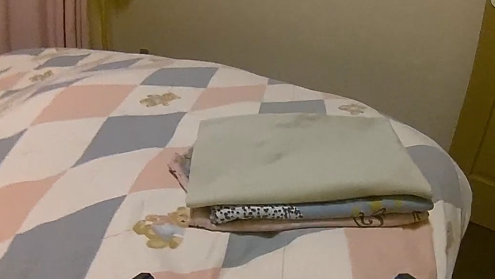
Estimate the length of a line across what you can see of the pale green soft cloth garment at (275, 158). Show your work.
True size ≈ 25.9 cm
Edges: (191, 162), (407, 153)
Apparent size = sqrt((407 - 191)^2 + (162 - 153)^2) = 216 px
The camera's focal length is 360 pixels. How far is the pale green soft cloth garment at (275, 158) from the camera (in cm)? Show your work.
Distance from the camera = focal length * true size / apparent size = 360 * 25.9 / 216 = 43.2 cm
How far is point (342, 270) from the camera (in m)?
0.30
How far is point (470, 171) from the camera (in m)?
1.32
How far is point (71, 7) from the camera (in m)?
1.57
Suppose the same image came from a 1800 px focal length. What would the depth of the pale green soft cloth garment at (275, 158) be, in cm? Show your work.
Distance from the camera = focal length * true size / apparent size = 1800 * 25.9 / 216 = 215.8 cm
